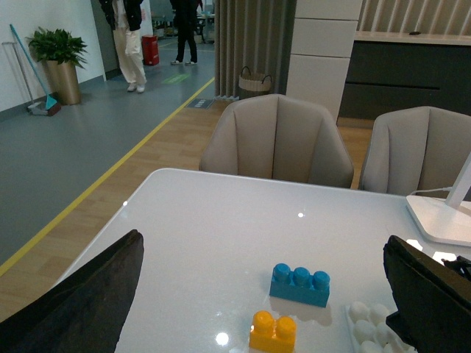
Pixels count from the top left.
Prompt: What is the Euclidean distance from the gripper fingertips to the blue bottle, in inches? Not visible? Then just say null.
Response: null

Prompt: Give the pixel coordinates of the yellow block. Not visible? Then just say null.
Response: column 272, row 332

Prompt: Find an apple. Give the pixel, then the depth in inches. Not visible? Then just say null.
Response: null

Prompt: Check whether the camera can see a blue brick.
Response: Yes

